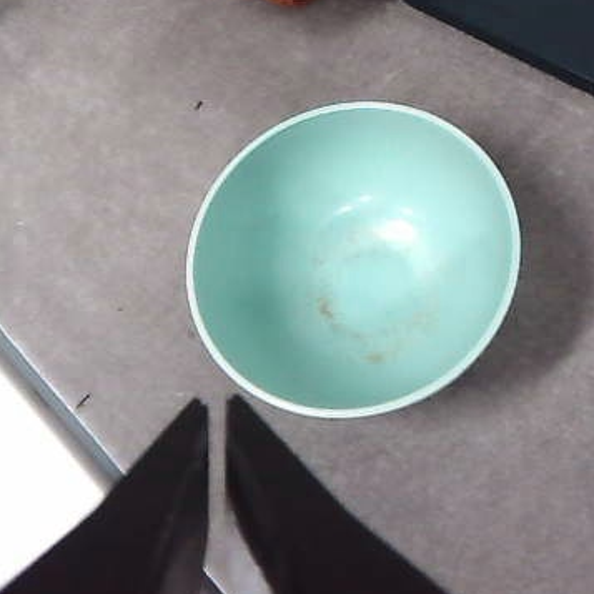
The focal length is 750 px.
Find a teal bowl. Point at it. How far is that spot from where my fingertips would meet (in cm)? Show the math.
Where the fingertips would meet: pixel (218, 422), depth ≈ 12.3 cm
Teal bowl: pixel (356, 240), depth ≈ 32.5 cm
Ahead = object depth − fingertip depth = 32.5 − 12.3 = 20.2 cm
Right of the fingertips ≈ 6.1 cm
Down from the fingertips ≈ -3.0 cm
Straight-line distance = √(ahead² + right² + down²) = √(20.2² + 6.1² + (-3.0)²) = 21.3 cm
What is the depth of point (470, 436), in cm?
28.3
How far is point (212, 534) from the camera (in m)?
0.306
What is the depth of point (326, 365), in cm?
30.6
